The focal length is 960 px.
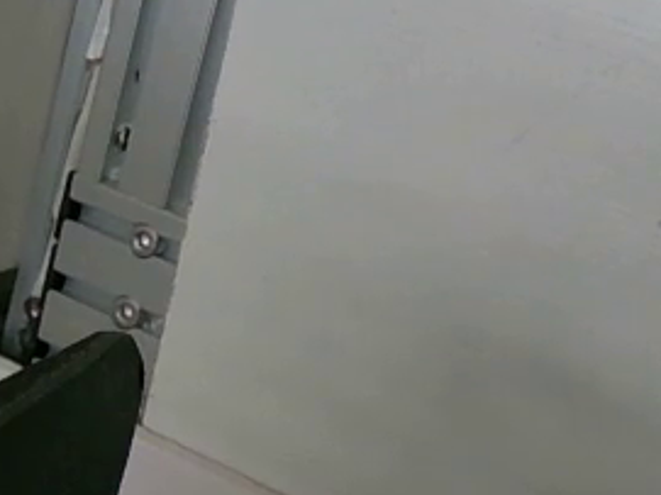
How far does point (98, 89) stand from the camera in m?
0.373

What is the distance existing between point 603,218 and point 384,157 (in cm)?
7.2

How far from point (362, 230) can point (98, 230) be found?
0.120 meters

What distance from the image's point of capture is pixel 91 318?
38.3 cm

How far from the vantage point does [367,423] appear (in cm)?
31.9

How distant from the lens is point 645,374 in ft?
0.913

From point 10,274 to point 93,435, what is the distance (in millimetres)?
291

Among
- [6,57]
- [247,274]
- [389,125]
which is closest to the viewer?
[389,125]

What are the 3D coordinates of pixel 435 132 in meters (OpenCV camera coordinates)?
(0.033, -0.036, 0.296)

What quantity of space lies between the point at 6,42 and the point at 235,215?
120mm

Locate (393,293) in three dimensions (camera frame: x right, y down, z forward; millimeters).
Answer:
(21, 15, 309)

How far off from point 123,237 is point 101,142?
1.45 inches

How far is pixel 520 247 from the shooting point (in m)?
0.289

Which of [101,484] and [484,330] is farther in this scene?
[484,330]

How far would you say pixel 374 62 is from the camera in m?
0.302

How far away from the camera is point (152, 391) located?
0.353 meters

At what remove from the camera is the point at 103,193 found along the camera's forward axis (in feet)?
1.229

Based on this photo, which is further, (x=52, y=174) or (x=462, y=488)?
(x=52, y=174)

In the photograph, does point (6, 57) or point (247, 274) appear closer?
point (247, 274)

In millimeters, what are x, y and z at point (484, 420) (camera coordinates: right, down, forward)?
(49, 55, 302)

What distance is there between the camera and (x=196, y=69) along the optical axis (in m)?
0.346

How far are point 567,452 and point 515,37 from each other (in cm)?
12.8

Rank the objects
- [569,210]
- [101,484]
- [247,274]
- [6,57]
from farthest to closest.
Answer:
[6,57] → [247,274] → [569,210] → [101,484]
